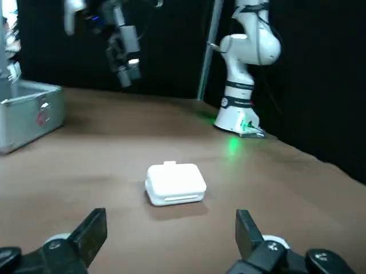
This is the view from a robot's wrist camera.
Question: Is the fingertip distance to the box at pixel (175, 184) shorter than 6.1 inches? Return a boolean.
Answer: false

